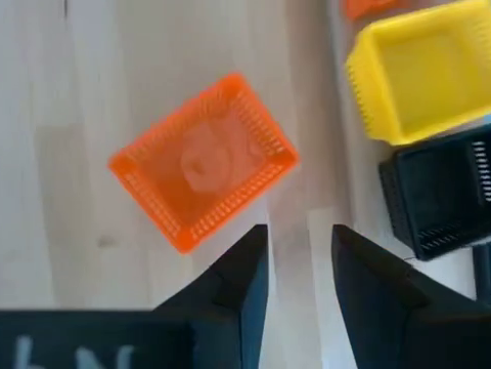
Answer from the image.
What two moves in the plane at right angles to the fingers would put the TCP in line with the yellow basket at (x=432, y=72)? A rough figure will do.
Right by 7 inches; up by 2 inches.
In the direction the gripper is pointing, how far off is the black basket at (x=452, y=177)? A rough figure will do.
11 inches.
remaining gripper advance to the yellow basket at (x=432, y=72)? A rough figure will do.
12 inches.
Need the left-right offset of the orange basket at (x=214, y=155) wrt the fingertips. A rough figure will do.
Left by 3 inches.
Tell me the distance from the viewpoint to the orange basket at (x=214, y=155). A rough figure will do.
15 inches.
left/right distance from the fingertips to the black basket at (x=452, y=177)
A rough figure will do.
Right by 9 inches.
